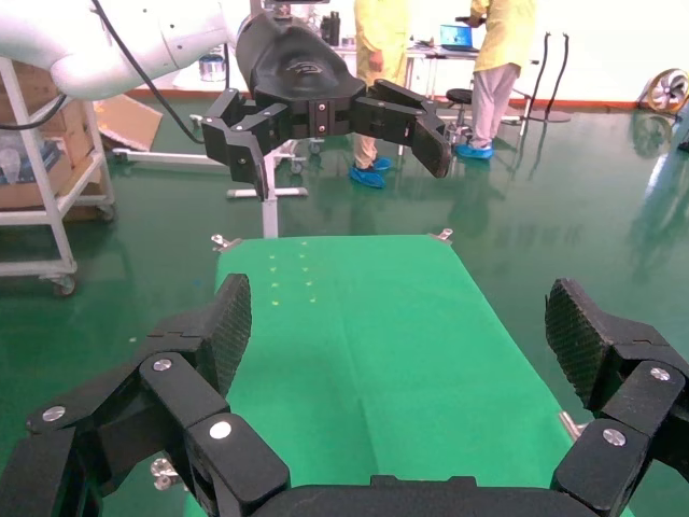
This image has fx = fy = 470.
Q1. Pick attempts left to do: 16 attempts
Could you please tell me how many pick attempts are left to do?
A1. There are 16 attempts left to do.

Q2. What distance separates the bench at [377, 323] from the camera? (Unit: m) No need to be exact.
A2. 0.9 metres

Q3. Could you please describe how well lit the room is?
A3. The room is brightly lit, with the white background at the top looking very bright.

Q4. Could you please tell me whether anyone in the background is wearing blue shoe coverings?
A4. Yes, the people in the background have blue coverings on their feet.

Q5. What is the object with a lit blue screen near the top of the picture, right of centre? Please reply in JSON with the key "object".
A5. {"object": "laptop"}

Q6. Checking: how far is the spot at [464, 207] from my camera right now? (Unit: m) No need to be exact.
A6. 2.7 metres

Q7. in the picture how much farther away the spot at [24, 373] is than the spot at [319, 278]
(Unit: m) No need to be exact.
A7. 0.5 metres

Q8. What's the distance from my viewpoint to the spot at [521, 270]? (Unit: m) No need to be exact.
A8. 2.2 metres

